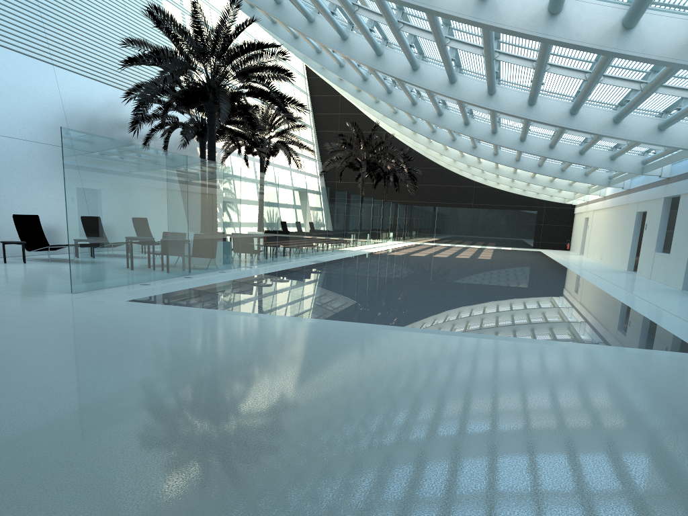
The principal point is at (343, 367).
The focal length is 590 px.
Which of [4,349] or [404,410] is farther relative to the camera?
[4,349]

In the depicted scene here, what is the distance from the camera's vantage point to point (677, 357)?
722cm

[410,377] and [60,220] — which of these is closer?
[410,377]

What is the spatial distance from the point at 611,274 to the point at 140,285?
1652 centimetres

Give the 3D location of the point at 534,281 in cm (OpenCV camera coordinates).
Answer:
(551, -246, 1694)

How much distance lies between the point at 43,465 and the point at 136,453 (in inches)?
20.0

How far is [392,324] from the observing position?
879 cm

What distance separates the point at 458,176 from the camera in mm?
43355

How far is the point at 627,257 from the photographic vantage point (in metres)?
23.2

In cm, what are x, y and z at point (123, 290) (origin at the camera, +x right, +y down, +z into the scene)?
(-400, -139, 1062)

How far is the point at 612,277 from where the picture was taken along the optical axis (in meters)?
19.3

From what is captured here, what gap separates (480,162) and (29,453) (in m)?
30.9

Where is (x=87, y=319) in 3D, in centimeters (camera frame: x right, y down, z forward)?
(-339, -63, 774)

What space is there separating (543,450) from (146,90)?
574 inches

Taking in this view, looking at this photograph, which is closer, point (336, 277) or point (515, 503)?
point (515, 503)

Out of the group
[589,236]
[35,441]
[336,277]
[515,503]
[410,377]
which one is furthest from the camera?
[589,236]

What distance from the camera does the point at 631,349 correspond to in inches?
306

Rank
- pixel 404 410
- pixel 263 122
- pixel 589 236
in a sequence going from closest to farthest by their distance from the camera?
pixel 404 410, pixel 263 122, pixel 589 236

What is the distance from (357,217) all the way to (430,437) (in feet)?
84.8

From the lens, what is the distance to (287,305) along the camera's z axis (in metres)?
10.1

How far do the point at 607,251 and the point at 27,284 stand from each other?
25.5 meters

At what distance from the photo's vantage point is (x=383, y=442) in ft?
13.0

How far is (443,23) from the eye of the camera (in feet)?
36.0
